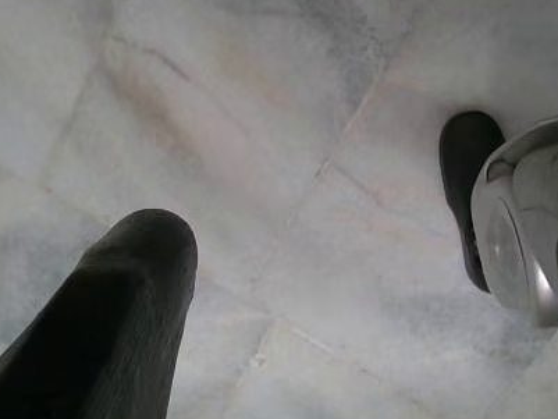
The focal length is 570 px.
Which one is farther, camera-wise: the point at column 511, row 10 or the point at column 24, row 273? point at column 24, row 273
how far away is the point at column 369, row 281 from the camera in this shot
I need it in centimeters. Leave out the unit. 60.8
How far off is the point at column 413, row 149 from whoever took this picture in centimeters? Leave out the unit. 56.8
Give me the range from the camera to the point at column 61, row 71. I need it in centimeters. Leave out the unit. 62.4
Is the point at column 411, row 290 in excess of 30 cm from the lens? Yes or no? Yes.
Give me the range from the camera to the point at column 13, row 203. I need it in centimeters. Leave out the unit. 67.3
